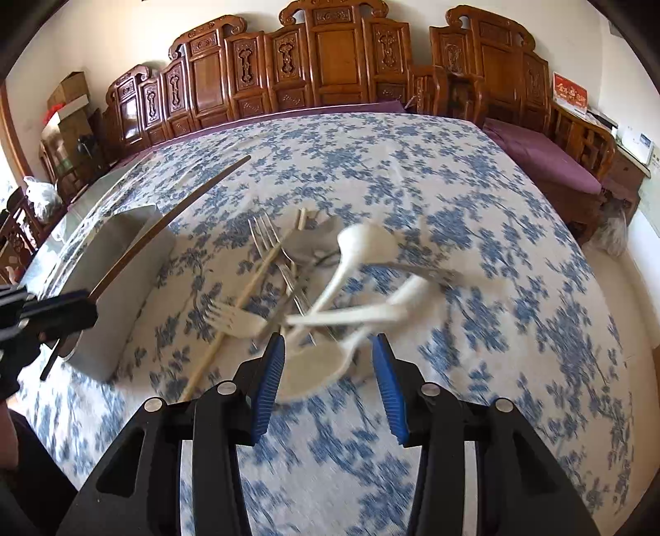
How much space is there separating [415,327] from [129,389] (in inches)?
9.88

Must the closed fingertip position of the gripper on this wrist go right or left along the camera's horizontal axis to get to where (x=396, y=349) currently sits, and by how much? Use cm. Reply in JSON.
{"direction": "right", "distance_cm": 4.6}

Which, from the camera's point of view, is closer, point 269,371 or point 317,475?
point 269,371

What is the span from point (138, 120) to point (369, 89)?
1.479 m

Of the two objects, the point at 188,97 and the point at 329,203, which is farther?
the point at 188,97

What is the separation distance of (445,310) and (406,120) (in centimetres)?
49.4

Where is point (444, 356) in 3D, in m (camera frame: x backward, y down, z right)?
(-0.160, 0.055, 0.082)

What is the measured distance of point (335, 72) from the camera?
91.0 centimetres

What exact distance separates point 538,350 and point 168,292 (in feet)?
1.135

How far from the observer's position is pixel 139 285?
21.3 centimetres

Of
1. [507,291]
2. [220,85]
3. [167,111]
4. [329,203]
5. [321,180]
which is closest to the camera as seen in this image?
[507,291]

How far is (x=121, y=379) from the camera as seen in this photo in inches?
6.45

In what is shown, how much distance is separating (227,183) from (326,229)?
0.206 m

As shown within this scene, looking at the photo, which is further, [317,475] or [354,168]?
[354,168]

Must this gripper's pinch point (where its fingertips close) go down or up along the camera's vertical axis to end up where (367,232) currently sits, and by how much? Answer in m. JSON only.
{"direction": "up", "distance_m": 0.074}

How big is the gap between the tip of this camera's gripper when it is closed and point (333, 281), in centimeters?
8.3

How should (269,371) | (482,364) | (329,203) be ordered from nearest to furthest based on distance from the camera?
(269,371)
(482,364)
(329,203)

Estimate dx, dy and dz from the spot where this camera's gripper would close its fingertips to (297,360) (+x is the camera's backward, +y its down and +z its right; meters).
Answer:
(-0.028, 0.016, -0.021)

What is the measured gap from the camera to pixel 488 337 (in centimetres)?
16.3

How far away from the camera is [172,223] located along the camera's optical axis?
0.306m

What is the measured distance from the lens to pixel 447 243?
22.7 centimetres

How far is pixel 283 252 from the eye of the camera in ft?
0.782

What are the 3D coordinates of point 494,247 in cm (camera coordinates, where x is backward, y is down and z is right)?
(-21.9, -3.2, 17.0)

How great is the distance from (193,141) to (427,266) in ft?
2.352

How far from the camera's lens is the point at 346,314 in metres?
0.186

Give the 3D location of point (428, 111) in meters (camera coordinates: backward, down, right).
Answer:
(-0.651, -0.546, 0.326)

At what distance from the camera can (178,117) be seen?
3.583ft
